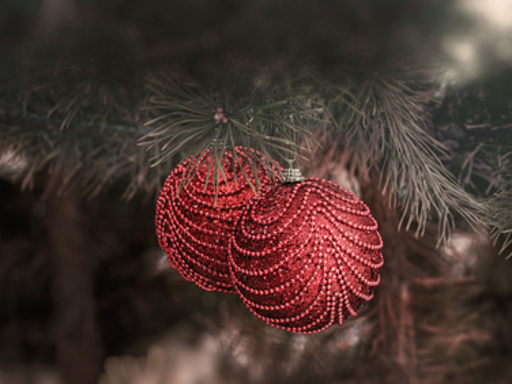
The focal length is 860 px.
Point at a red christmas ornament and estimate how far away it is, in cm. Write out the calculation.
Pixel: (305, 255)
Edge pixels: (248, 307), (364, 203)
Size in pixels = sqrt((364 - 248)**2 + (307 - 203)**2) = 156 px
Actual size ~ 8.0 cm
Depth = focal length * actual size / size in pixels = 860 * 8.0 / 156 = 44.1 cm
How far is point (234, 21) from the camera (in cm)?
39.7
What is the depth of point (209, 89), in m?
0.455
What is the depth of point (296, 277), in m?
0.440
